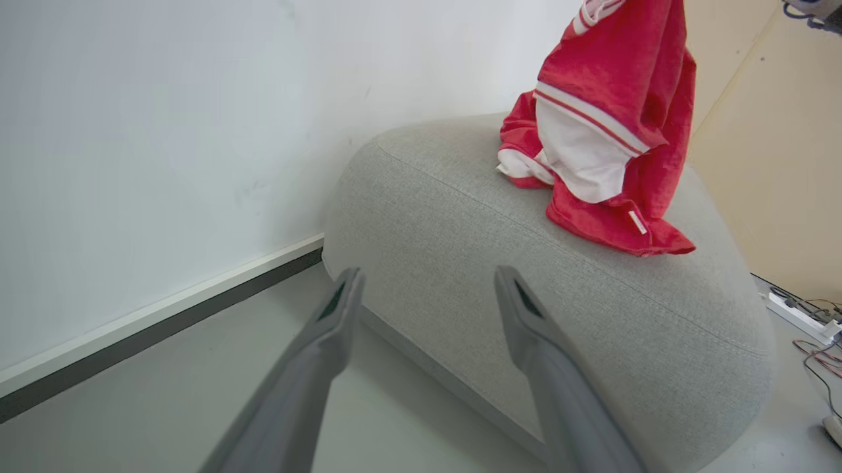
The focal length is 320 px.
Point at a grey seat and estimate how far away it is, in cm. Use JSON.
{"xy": [662, 316], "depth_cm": 29.7}
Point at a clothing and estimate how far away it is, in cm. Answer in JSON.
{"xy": [594, 132], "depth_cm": 30.7}
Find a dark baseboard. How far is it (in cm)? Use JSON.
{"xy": [103, 357], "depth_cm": 40.0}
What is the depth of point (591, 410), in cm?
6.1
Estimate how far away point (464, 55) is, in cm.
73.6
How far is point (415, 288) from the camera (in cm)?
41.0
